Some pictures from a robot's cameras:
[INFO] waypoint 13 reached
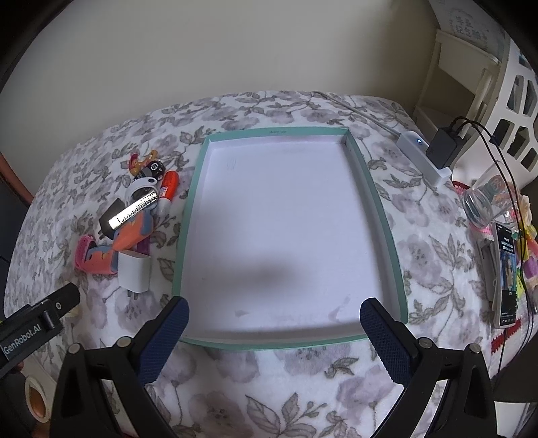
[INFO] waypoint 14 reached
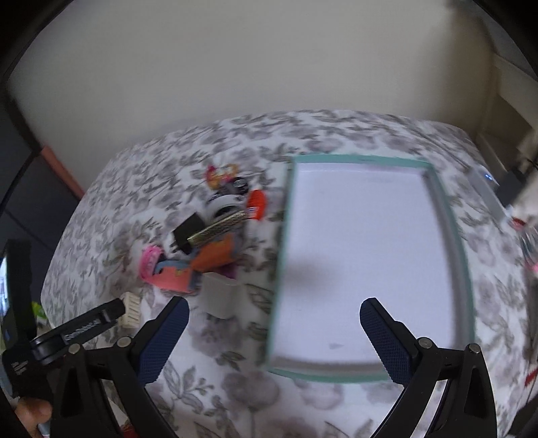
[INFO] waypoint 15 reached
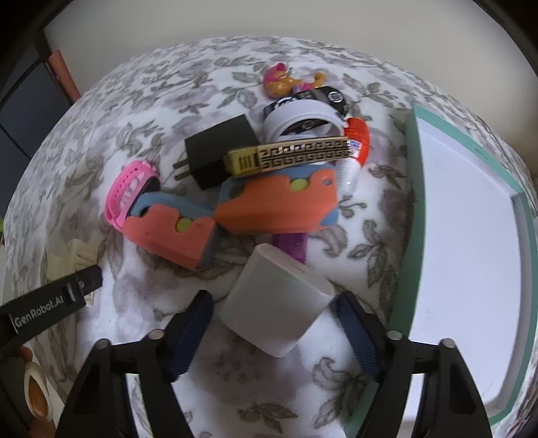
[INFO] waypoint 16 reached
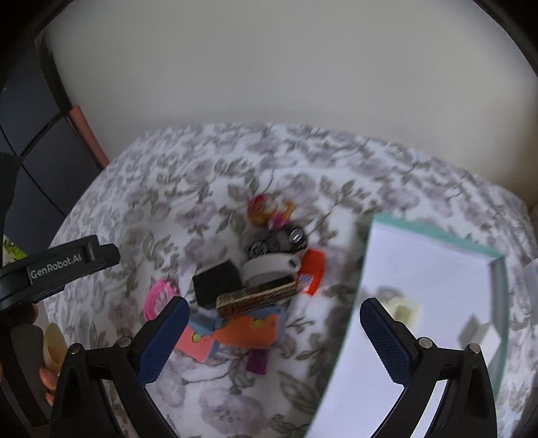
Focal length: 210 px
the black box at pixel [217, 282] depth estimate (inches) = 8
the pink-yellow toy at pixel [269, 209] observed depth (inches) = 10
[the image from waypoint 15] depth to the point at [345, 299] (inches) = 4
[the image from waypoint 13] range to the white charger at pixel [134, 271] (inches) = 8
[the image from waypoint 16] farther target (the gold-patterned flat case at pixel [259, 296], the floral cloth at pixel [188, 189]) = floral cloth
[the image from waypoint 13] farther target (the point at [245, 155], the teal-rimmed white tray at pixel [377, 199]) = point at [245, 155]
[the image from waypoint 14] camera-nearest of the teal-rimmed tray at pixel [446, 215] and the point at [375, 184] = teal-rimmed tray at pixel [446, 215]
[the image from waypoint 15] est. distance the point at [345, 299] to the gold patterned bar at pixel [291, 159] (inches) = 3
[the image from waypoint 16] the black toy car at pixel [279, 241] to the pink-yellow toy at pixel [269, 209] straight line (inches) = 2
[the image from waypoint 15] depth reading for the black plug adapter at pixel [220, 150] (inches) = 5
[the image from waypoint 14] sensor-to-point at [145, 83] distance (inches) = 17
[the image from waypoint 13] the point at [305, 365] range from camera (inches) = 7
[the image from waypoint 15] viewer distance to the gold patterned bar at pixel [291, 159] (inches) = 5
